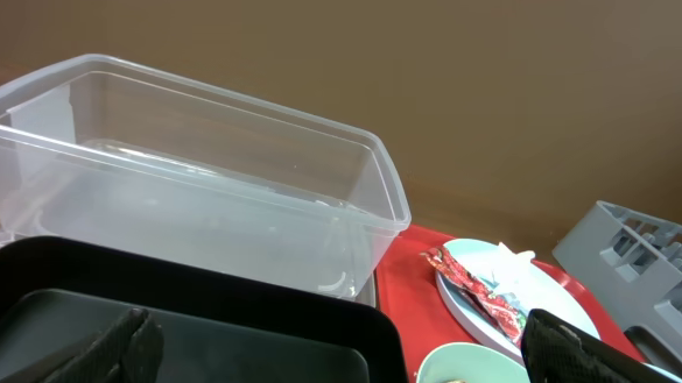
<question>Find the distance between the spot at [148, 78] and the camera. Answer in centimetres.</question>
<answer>39.9 centimeters</answer>
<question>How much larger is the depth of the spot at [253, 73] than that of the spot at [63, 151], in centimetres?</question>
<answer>31.9 centimeters</answer>
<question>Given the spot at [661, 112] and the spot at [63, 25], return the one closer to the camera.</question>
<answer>the spot at [63, 25]</answer>
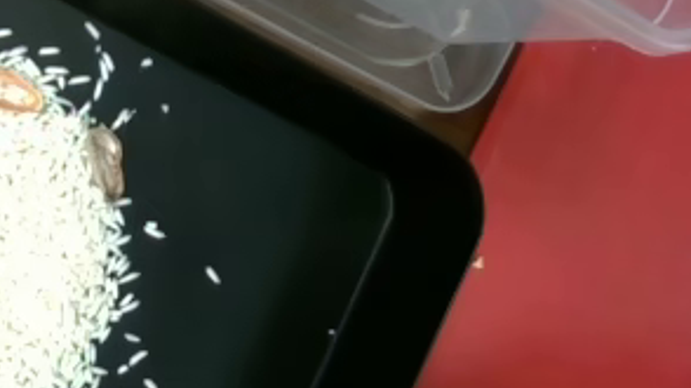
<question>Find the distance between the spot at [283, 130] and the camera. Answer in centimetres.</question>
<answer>25.6 centimeters</answer>
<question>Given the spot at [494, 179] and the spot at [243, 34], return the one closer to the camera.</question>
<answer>the spot at [243, 34]</answer>
